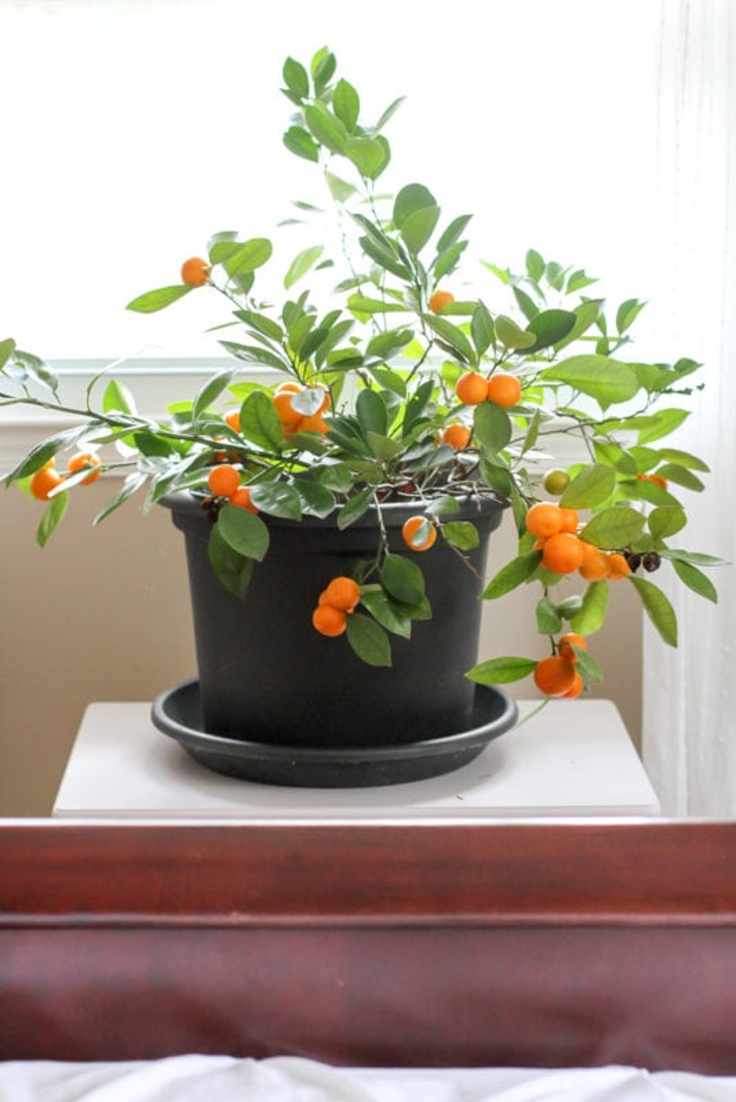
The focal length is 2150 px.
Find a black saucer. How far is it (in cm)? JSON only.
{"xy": [334, 758], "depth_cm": 183.2}
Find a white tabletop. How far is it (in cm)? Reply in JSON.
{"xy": [484, 787], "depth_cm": 190.8}
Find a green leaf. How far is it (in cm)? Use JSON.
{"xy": [596, 378], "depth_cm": 158.5}
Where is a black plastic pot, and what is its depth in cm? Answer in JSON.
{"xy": [325, 671], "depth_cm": 183.2}
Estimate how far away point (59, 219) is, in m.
2.442
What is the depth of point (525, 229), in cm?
240.7
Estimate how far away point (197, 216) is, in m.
2.437
